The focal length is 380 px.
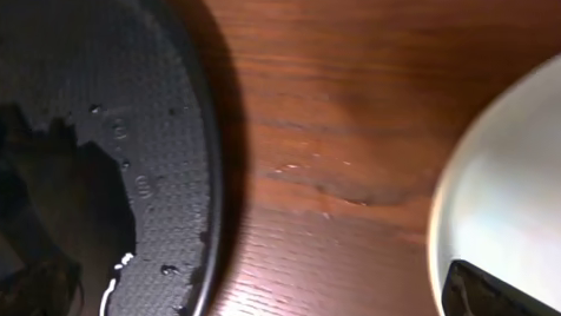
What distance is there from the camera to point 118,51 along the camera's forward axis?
23.9 centimetres

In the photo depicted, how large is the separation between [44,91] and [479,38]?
27.0cm

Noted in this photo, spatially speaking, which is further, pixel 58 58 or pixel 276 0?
pixel 58 58

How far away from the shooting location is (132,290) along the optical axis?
0.762ft

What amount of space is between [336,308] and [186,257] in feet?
0.294

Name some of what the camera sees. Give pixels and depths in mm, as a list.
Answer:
- table [349,83]: 212 mm
- plates [548,202]: 185 mm

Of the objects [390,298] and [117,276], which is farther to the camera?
[117,276]

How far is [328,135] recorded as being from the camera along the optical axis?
0.213 meters

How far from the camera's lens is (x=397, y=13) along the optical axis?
20.7 centimetres

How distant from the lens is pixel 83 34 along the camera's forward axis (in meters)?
0.246

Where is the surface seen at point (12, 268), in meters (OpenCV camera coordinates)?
(-0.187, 0.077, 0.252)

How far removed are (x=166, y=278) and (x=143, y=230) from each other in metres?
0.033

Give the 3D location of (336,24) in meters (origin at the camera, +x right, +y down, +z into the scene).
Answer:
(0.031, -0.074, 0.214)

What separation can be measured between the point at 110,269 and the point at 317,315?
0.431 ft

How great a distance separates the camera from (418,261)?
201 mm

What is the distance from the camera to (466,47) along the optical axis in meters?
0.200

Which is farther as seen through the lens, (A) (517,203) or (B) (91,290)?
(B) (91,290)

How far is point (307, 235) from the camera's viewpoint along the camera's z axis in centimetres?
21.4
